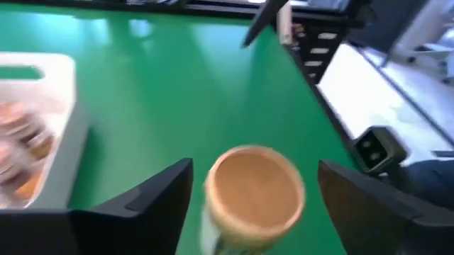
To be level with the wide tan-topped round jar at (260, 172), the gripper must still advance 0.038 metres.
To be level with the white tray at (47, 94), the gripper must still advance 0.164 metres.
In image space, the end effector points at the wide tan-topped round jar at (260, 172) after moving down.
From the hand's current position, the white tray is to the left.
